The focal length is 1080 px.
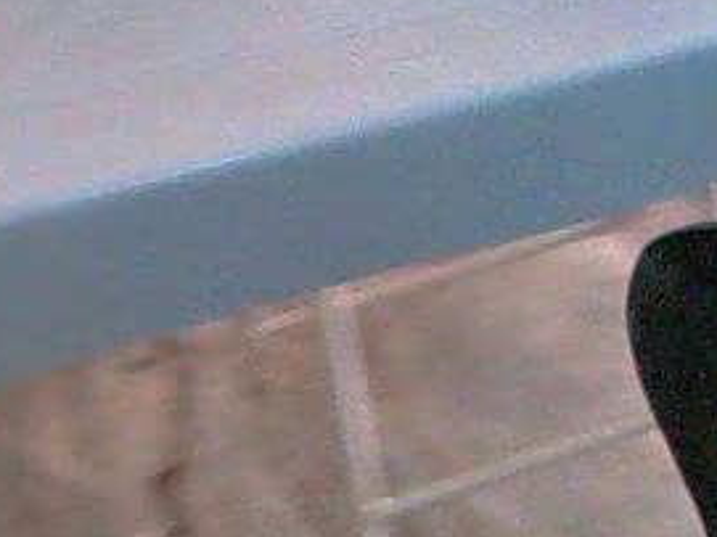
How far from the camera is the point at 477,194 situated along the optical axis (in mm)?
208

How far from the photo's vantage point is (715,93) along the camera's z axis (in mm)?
213

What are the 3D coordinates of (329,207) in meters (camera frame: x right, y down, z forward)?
(-0.005, -0.011, 0.199)

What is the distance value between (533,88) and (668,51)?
27 millimetres

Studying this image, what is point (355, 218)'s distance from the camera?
202 mm

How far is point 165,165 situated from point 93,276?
24mm

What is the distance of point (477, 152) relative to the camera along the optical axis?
0.20 metres

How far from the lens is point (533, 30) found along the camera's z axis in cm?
21.4

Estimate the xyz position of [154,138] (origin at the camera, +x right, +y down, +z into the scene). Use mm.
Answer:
(-37, -24, 194)

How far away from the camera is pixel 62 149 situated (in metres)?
0.19

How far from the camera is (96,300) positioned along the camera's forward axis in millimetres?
195

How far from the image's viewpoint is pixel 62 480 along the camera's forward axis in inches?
39.33

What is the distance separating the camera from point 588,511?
0.98m

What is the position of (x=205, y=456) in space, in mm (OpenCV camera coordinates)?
(-144, 174, 1014)
